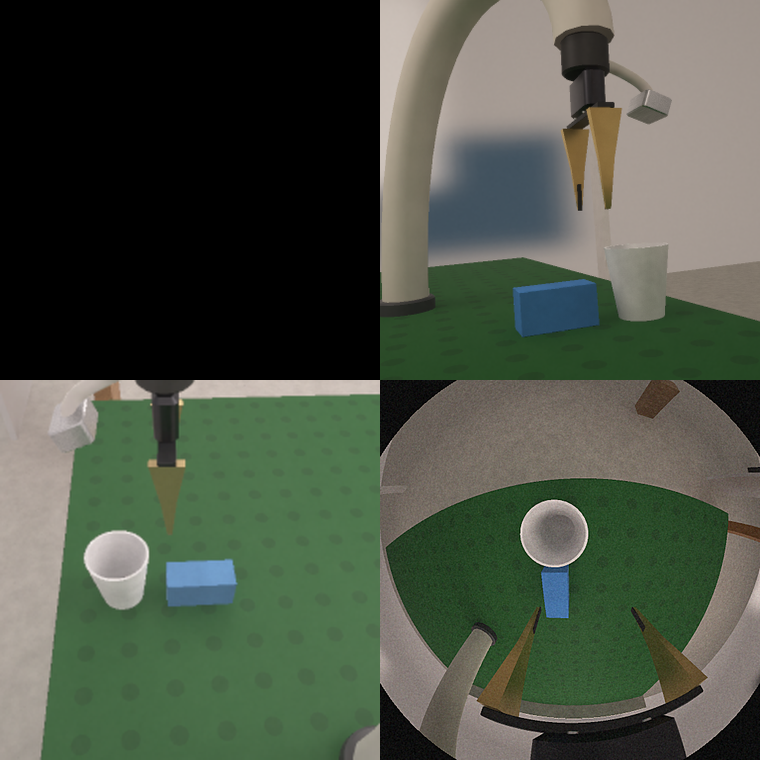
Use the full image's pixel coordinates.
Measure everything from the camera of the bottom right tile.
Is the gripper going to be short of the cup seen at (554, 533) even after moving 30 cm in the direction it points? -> Nope
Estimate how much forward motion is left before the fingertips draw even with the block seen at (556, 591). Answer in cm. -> About 8.8 cm
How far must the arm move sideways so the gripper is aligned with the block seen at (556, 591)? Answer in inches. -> 1.7 in left
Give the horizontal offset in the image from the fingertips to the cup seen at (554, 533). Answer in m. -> 0.047 m left
